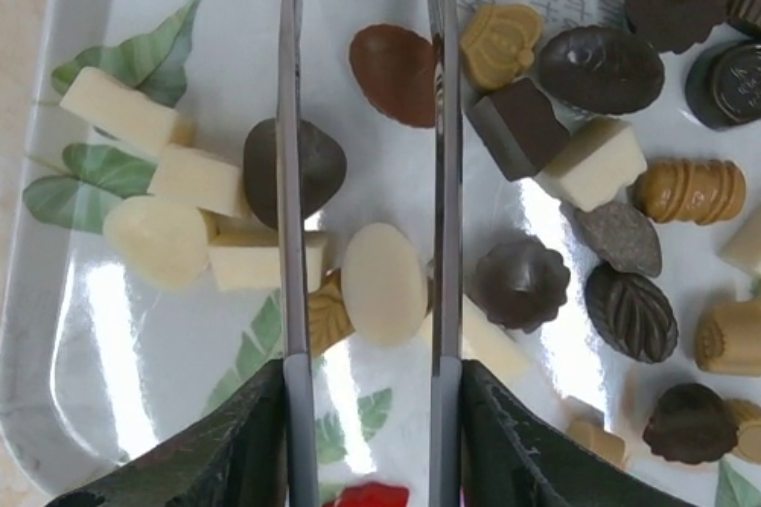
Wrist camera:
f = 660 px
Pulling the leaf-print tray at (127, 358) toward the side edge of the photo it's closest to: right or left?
Left
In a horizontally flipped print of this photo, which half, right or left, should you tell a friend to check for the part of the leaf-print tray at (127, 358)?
Right
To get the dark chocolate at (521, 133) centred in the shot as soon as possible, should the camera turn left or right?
Right
